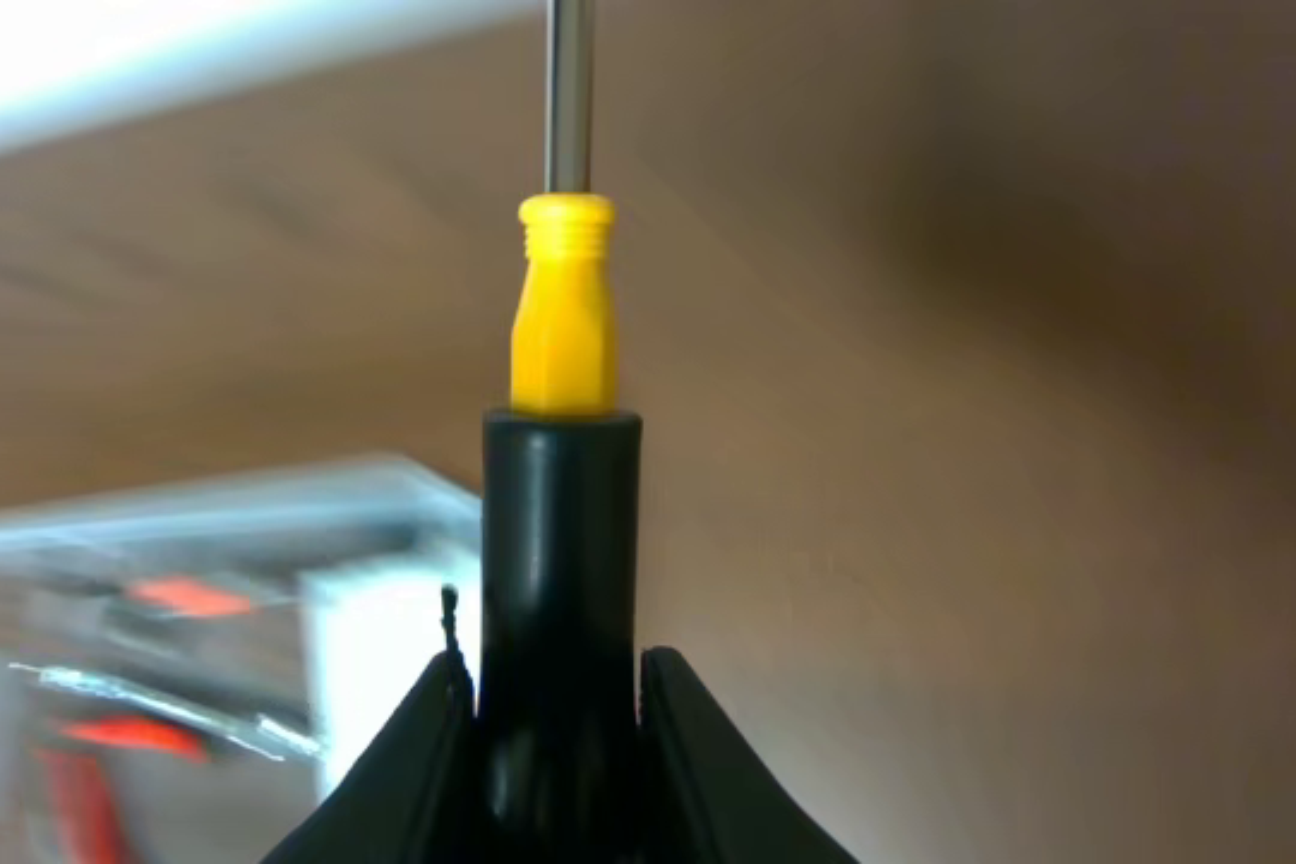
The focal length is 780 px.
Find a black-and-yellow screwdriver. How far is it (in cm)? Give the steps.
Pixel: (560, 440)
Edges: (486, 429), (640, 431)
Size in the image = sqrt((640 - 486)^2 + (431 - 429)^2) = 154 px
Real size ≈ 1.6 cm
Depth = focal length * real size / size in the image = 780 * 1.6 / 154 = 8.1 cm
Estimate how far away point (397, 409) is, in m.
0.35
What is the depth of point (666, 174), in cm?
32.6
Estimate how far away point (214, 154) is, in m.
0.41
